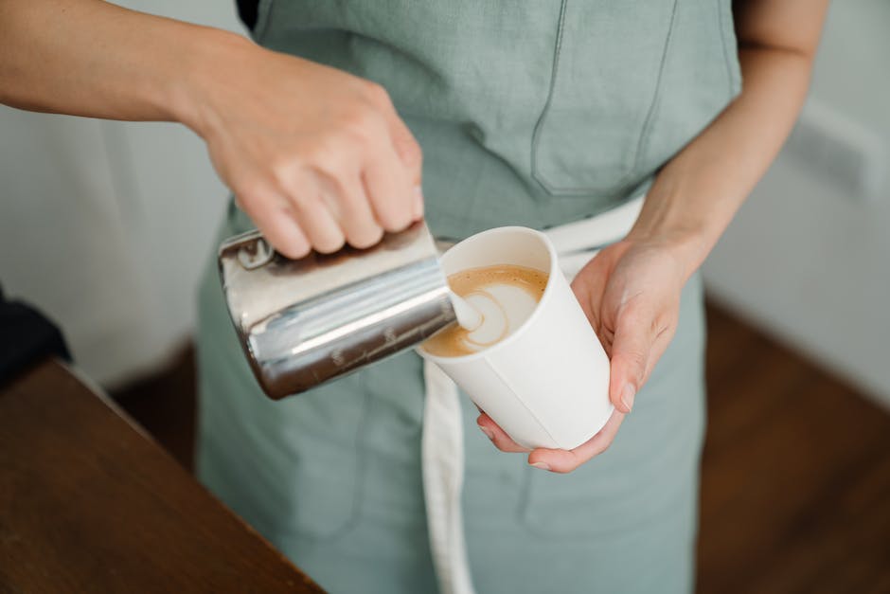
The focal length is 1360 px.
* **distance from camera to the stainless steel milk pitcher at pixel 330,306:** 63.9 centimeters.
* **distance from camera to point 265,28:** 80.8 centimeters.
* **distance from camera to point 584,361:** 69.1 centimeters.
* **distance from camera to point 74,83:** 64.7 centimeters.
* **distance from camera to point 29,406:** 78.1 centimeters.
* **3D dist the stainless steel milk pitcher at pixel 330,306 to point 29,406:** 24.1 centimeters.
